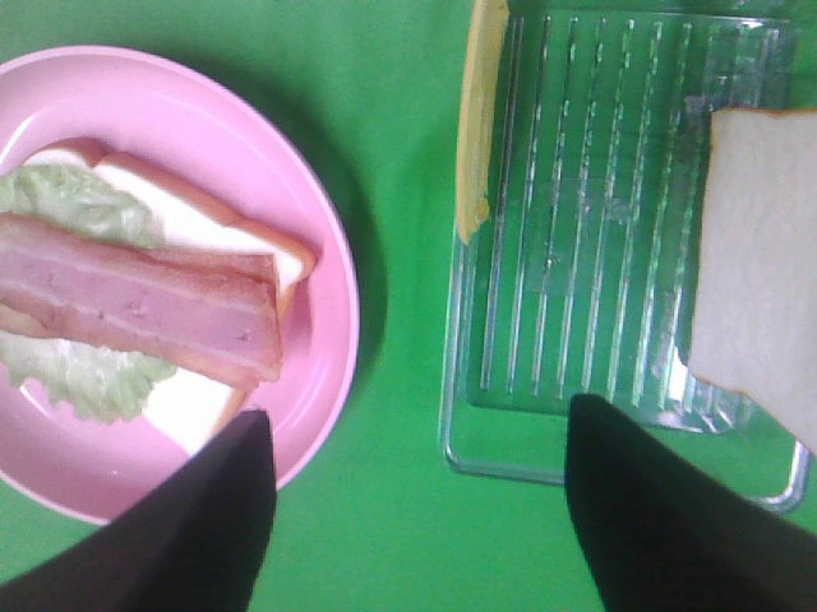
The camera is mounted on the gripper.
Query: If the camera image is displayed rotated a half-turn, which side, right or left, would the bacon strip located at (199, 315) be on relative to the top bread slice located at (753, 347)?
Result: Right
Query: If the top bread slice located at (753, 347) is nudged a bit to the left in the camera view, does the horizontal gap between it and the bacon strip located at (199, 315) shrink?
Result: Yes
